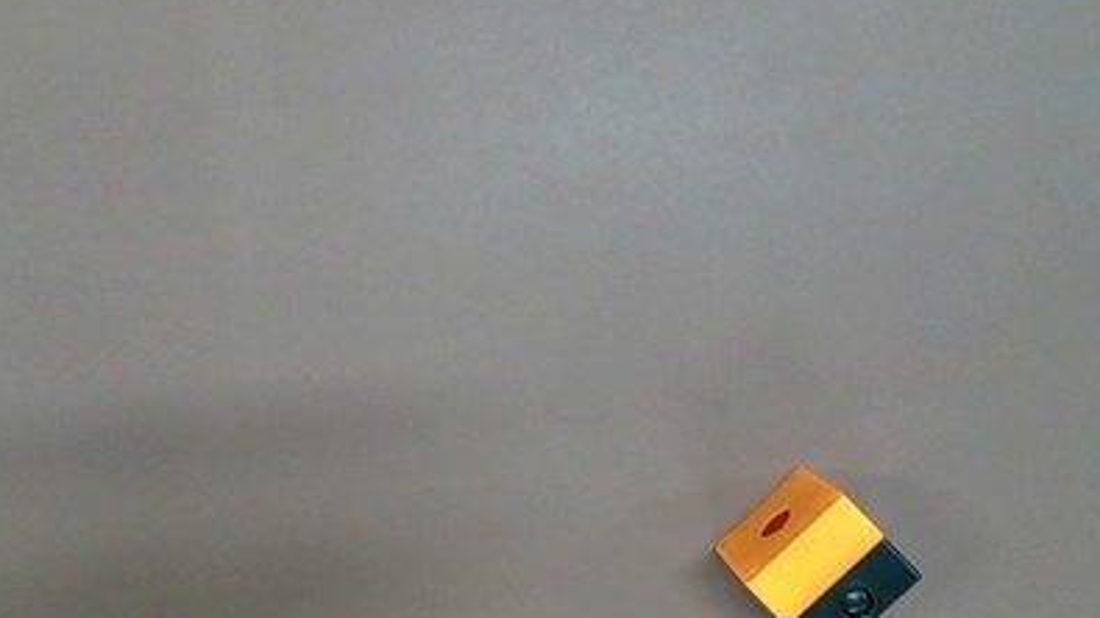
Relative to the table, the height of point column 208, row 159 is 0.0 centimeters.
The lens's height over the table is 62.6 centimeters.
